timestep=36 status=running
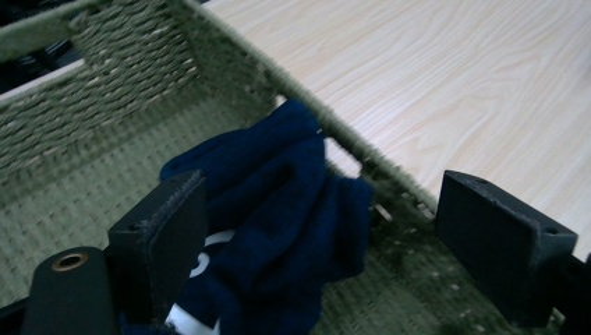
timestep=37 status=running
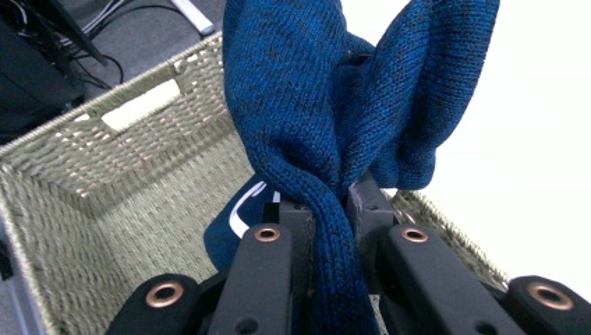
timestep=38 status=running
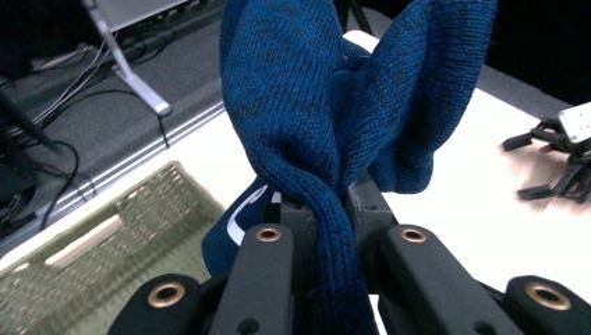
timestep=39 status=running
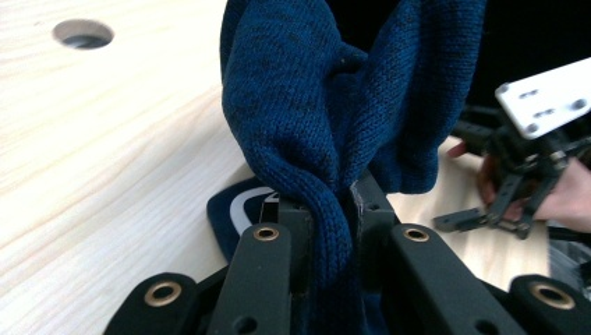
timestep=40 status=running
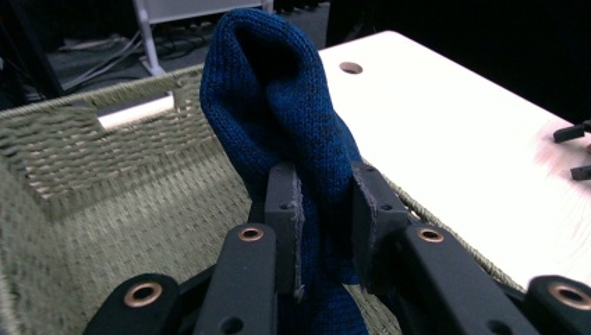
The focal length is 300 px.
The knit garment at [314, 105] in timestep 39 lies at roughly 89 mm from the camera.
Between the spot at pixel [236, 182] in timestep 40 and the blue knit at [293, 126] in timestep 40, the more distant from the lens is the spot at pixel [236, 182] in timestep 40.
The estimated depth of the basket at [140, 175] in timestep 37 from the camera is 369 mm.
